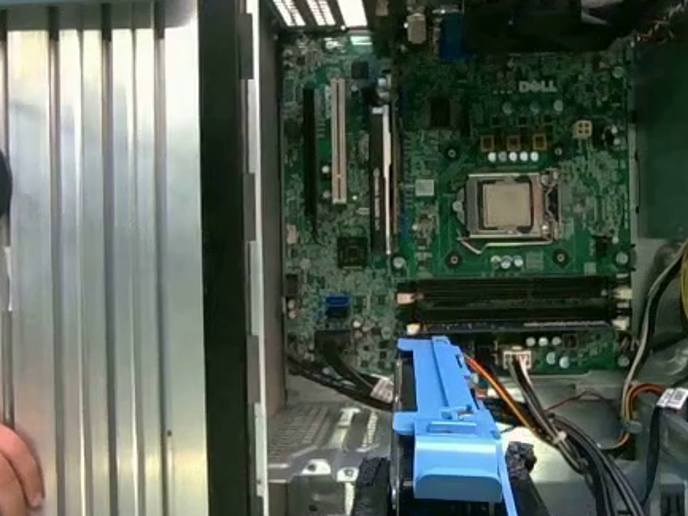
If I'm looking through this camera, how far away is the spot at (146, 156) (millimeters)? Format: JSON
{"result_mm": 480}

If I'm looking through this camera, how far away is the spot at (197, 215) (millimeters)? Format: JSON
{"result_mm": 477}

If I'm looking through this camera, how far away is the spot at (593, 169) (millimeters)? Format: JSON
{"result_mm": 426}

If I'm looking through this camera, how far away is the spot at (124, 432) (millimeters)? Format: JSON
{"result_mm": 489}

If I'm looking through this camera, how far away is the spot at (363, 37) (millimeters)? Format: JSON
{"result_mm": 441}

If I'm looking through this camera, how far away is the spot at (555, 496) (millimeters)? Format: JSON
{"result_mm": 453}

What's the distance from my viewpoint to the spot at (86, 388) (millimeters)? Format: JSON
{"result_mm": 492}

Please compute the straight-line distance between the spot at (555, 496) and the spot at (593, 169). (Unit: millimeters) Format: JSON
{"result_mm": 240}

